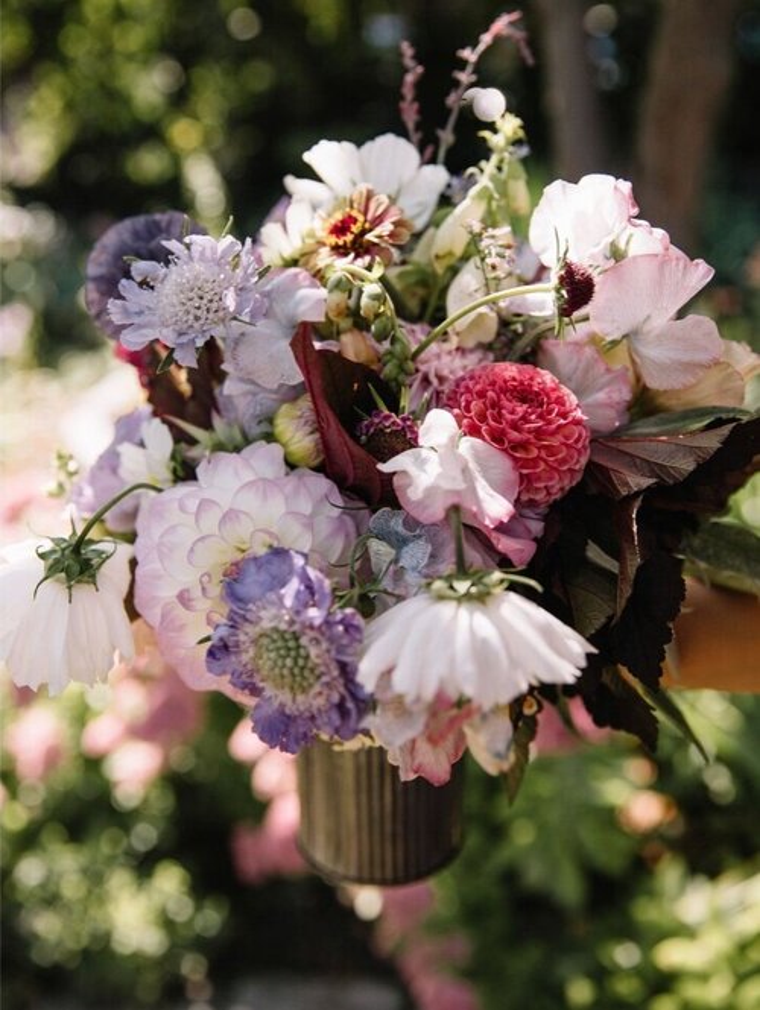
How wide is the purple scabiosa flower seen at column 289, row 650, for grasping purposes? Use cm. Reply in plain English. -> Measured across, the purple scabiosa flower seen at column 289, row 650 comes to 5.5 cm.
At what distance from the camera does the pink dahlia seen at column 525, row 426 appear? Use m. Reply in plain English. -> In this image, the depth of the pink dahlia seen at column 525, row 426 is roughly 0.695 m.
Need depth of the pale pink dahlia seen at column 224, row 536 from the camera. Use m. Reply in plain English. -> The pale pink dahlia seen at column 224, row 536 is at a depth of 0.691 m.
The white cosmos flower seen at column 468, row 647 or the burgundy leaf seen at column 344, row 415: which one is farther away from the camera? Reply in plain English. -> For the white cosmos flower seen at column 468, row 647 versus the burgundy leaf seen at column 344, row 415, the deeper object is the burgundy leaf.
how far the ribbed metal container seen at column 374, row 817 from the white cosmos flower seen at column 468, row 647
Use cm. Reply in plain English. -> The real-world distance between the ribbed metal container seen at column 374, row 817 and the white cosmos flower seen at column 468, row 647 is approximately 29.9 cm.
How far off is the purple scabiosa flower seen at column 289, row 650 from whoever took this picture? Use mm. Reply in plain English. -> The z-distance from the camera to the purple scabiosa flower seen at column 289, row 650 is 633 mm.
